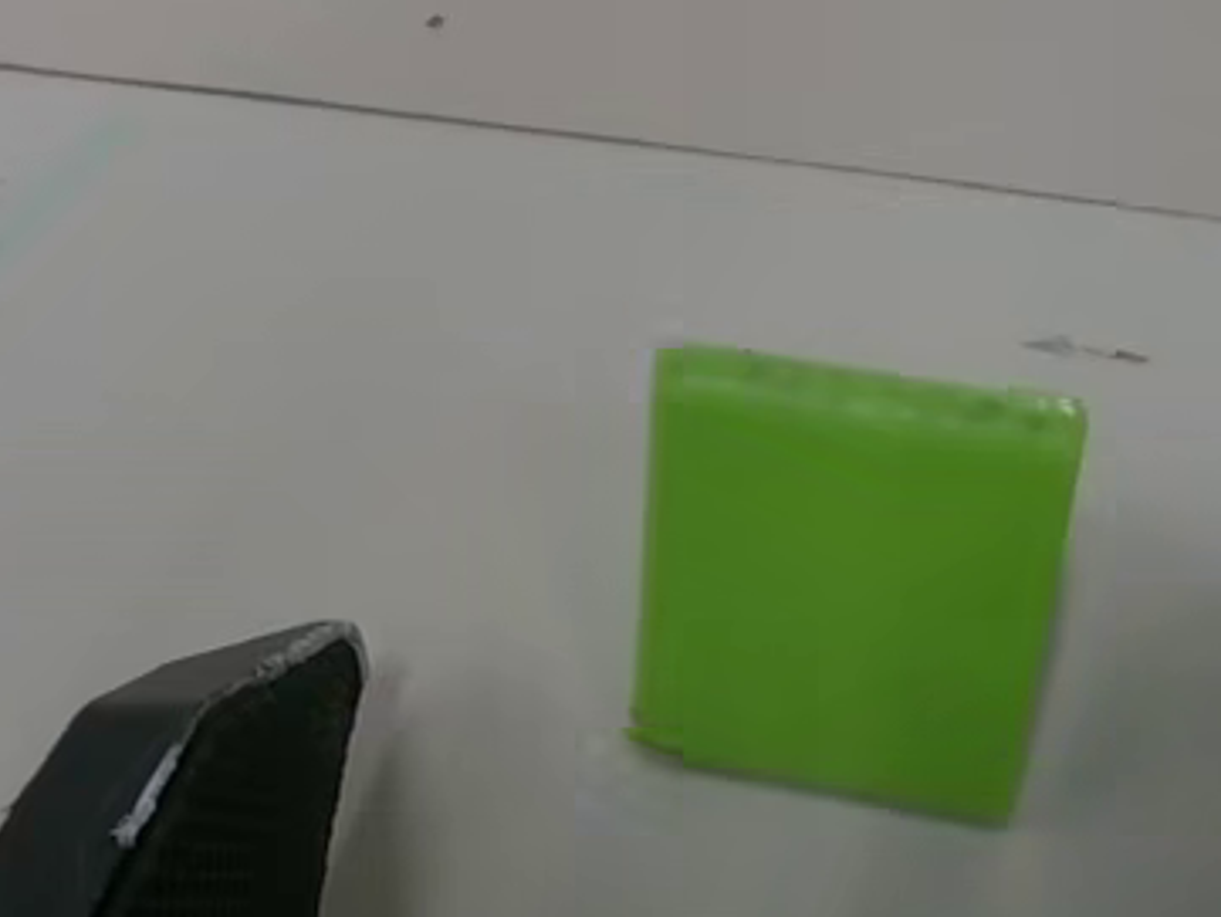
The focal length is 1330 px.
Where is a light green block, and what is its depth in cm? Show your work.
Position in the image: (854, 529)
Endpoints: (647, 557), (1049, 612)
Apparent size = √((1049 - 647)² + (612 - 557)²) = 406 px
Real size ≈ 2.9 cm
Depth = focal length · real size / apparent size = 1330 · 2.9 / 406 = 9.5 cm
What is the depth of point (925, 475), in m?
0.090
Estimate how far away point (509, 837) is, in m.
0.103
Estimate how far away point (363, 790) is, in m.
0.106
